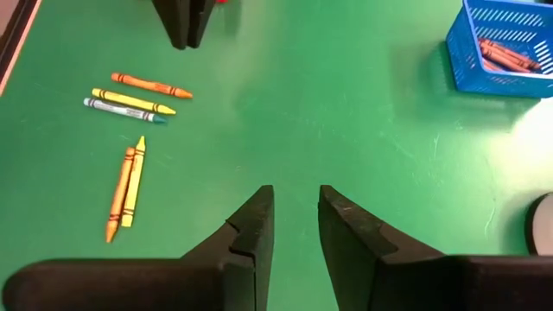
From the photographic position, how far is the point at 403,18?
0.396 metres

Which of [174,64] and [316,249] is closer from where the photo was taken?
[316,249]

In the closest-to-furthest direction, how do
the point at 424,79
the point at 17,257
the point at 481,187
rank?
the point at 17,257
the point at 481,187
the point at 424,79

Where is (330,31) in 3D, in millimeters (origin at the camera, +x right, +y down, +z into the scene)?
(75, -163, 375)

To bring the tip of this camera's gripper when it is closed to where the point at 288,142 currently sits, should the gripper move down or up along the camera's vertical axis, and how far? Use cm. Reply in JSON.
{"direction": "up", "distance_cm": 3.0}

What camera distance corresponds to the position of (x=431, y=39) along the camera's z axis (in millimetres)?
387

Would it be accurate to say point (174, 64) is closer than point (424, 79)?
Yes

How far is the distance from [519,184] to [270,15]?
36.8 centimetres

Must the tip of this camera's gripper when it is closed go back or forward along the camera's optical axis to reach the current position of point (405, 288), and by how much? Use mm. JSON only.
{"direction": "back", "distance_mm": 57}

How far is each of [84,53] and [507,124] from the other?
523 millimetres

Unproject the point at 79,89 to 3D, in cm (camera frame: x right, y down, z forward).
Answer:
(-21.8, -7.1, 31.1)

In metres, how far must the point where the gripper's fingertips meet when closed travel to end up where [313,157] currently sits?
0.204

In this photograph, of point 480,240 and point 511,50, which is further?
point 511,50

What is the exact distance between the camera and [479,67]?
1.015 ft

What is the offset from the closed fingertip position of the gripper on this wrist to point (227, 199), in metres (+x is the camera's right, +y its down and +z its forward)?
(-0.058, 0.029, 0.176)

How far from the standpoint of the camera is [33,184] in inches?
10.70

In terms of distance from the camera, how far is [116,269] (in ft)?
0.111

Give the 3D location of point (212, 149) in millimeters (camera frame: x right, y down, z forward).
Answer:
(-66, -4, 302)

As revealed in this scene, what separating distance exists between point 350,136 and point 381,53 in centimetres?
13.5

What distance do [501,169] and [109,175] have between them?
0.435 metres

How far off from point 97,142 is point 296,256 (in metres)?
0.236

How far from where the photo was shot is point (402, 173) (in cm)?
31.4

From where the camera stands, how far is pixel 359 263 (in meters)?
0.070

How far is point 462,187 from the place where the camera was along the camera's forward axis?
31.5 centimetres

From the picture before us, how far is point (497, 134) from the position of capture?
34.3 cm

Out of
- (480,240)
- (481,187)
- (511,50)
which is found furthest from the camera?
(511,50)

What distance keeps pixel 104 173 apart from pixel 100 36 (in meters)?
0.176
